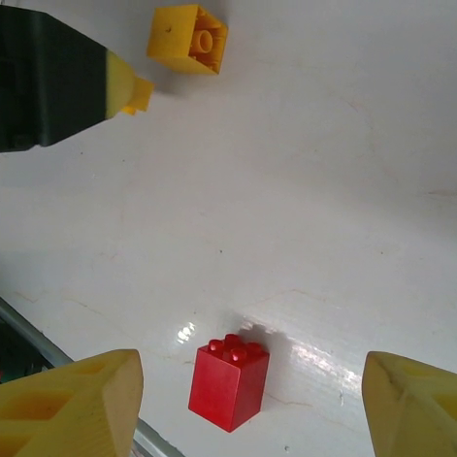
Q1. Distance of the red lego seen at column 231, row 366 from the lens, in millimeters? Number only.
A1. 208

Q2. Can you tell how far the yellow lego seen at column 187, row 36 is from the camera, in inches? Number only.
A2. 9.0

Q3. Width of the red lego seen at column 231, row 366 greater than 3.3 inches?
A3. nope

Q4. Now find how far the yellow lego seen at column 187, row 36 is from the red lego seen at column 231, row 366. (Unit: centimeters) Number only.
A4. 19.5

